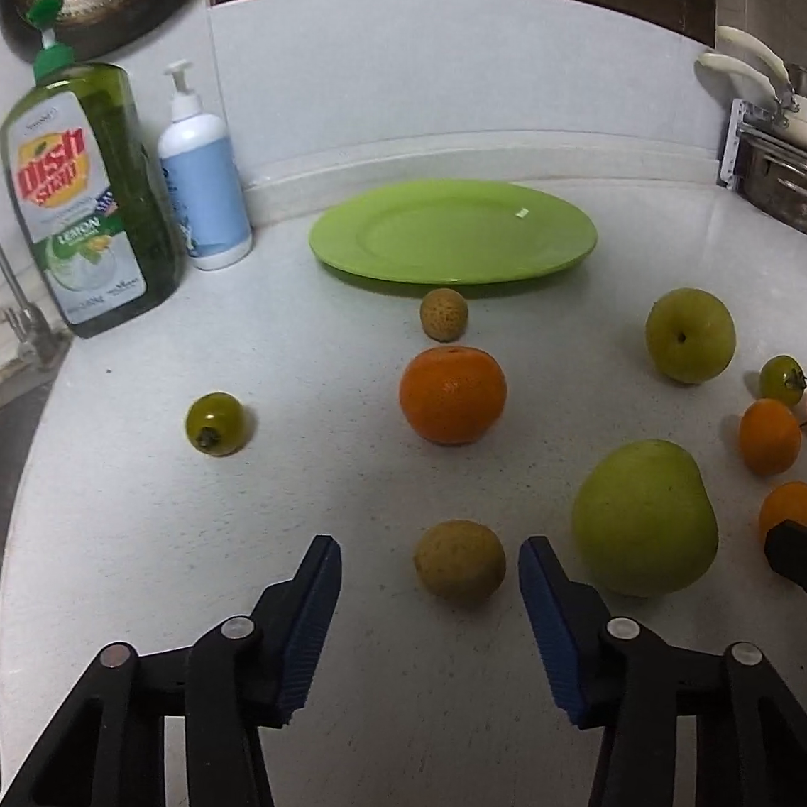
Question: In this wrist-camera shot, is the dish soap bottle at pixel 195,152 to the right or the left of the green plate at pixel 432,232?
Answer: Left

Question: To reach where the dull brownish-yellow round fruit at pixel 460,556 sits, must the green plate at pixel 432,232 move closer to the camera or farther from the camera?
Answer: Closer

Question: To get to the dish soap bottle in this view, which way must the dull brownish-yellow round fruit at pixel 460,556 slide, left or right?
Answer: Left

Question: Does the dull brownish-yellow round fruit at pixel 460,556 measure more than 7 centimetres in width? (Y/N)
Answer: N

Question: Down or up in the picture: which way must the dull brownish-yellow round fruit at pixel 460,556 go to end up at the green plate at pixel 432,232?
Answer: Up

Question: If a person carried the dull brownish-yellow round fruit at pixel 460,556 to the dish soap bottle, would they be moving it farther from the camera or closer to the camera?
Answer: Farther

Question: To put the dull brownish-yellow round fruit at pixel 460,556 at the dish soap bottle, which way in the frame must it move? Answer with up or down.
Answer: Up

